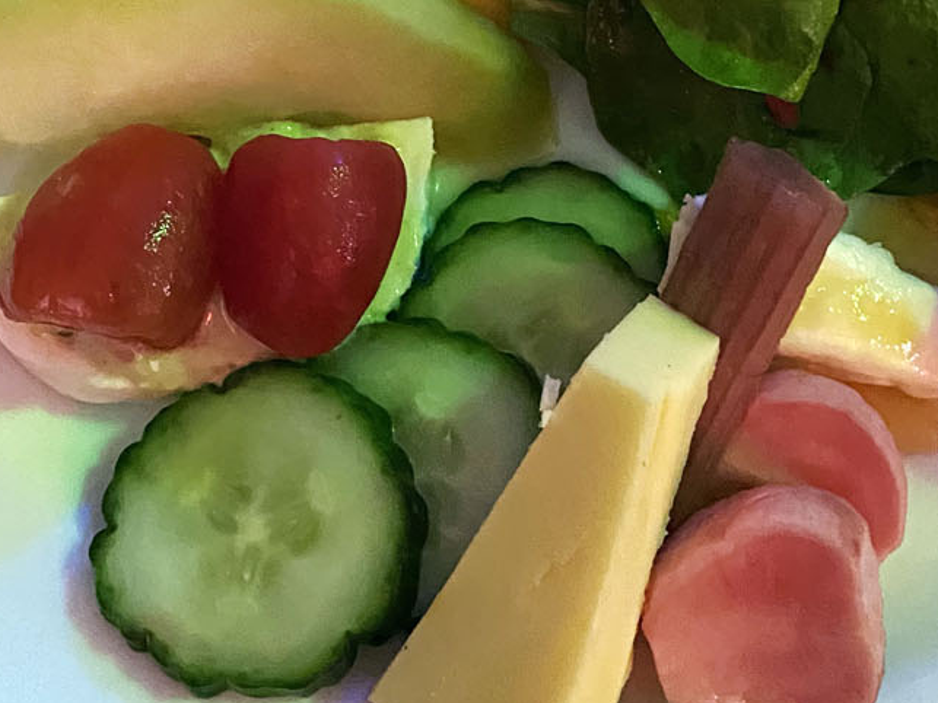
- Report the depth value at the triangular cheese wedge. In millimeters, please.
- Looks like 220 mm.
- depth of the point at (204, 32)
In millimeters, please.
- 245 mm.
- Can you tell how far the cucumber slice near (260, 533) is from the camera? In millimeters, please.
- The cucumber slice near (260, 533) sits about 228 mm away.
- Distance of the cherry tomato half near (120, 241) from the lens? In millimeters, please.
- Its depth is about 227 mm.
- How far back from the lens is the point at (789, 474)? In millimeters, please.
- Looks like 242 mm.
- How far is the point at (794, 563) from where the picture was taken? In millimeters, please.
- 228 mm, roughly.
- does the camera sit more than 340 mm from the point at (594, 645)
Answer yes or no.
- no
